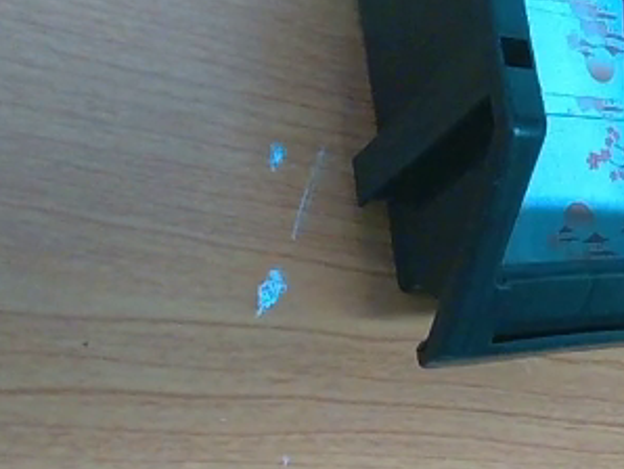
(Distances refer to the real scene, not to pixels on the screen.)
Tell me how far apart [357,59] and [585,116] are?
0.078 metres

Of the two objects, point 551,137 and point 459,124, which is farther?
point 551,137

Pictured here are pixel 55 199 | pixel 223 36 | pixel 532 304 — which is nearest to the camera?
pixel 532 304

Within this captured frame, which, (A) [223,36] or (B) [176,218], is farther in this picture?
(A) [223,36]

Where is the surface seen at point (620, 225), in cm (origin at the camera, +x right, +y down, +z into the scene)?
(10.2, -0.4, 26.1)

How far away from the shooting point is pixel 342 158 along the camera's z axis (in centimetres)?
24.0

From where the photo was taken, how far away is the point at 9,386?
0.623 feet

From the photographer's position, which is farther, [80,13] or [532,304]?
[80,13]

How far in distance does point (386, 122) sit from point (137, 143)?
69 millimetres

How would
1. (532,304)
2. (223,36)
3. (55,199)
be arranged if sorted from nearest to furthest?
1. (532,304)
2. (55,199)
3. (223,36)

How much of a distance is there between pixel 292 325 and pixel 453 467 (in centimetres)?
6.0

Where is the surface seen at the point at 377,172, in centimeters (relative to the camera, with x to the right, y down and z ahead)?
(1.8, -1.7, 22.6)

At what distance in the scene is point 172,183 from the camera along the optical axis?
0.219 m

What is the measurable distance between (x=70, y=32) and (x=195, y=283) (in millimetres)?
71

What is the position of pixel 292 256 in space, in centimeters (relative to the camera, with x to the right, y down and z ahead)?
(-0.5, 0.6, 22.4)

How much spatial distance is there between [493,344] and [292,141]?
3.31 inches

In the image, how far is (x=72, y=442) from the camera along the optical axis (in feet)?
0.623

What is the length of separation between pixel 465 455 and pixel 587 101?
0.413 feet

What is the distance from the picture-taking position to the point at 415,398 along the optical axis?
223mm

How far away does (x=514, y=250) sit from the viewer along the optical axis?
0.796 feet

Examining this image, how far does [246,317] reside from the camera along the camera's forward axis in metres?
0.214

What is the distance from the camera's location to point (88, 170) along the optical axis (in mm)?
212

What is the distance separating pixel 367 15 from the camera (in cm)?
25.1
